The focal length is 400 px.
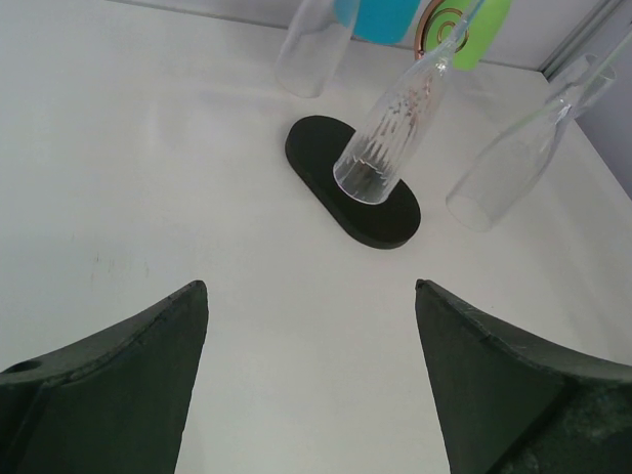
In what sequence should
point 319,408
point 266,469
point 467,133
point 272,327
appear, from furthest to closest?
point 467,133 → point 272,327 → point 319,408 → point 266,469

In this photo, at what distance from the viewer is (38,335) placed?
335mm

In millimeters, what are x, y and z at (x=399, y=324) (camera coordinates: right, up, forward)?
(95, -99, 451)

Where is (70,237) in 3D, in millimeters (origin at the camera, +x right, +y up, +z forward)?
(-239, 0, 385)

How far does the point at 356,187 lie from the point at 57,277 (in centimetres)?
32.6

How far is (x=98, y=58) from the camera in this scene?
514mm

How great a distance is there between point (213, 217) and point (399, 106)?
0.759ft

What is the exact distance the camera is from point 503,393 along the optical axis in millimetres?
80

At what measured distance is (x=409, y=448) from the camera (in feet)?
1.256

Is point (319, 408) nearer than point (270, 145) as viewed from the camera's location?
Yes

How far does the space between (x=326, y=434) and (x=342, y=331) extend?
103 millimetres

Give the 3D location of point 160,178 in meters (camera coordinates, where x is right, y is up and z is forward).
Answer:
(-0.176, 0.066, 0.450)

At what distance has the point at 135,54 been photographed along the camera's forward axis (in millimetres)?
540

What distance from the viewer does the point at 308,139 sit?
53.3 centimetres

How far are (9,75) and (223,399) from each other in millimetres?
443

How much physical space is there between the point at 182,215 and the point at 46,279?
5.52 inches

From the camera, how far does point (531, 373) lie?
0.070 metres

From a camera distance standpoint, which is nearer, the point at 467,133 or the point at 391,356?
the point at 391,356

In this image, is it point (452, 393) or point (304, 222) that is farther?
point (304, 222)

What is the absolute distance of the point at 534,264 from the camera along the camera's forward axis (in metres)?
0.572

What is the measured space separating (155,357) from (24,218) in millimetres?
373

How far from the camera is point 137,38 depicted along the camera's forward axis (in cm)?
55.7

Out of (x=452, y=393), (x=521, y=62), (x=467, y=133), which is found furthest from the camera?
(x=521, y=62)
